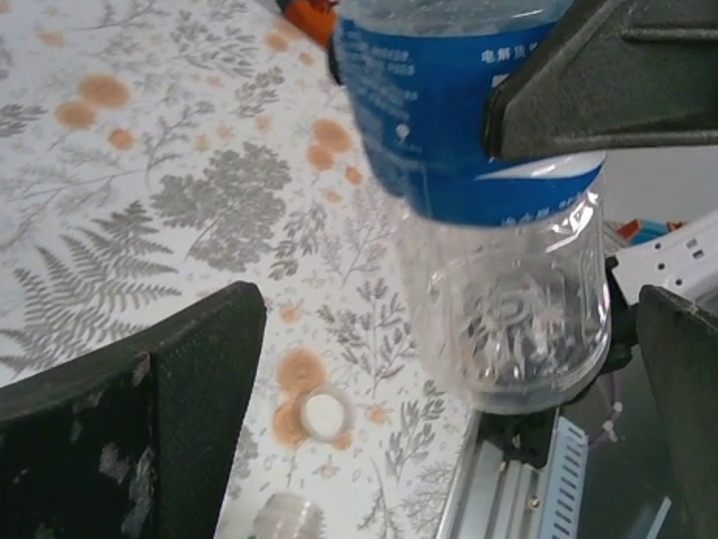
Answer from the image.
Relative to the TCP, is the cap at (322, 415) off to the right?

No.

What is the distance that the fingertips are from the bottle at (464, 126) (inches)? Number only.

1.8

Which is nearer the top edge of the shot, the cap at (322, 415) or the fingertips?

The fingertips.

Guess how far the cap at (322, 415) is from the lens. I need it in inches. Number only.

18.0

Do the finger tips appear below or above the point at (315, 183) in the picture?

Below.

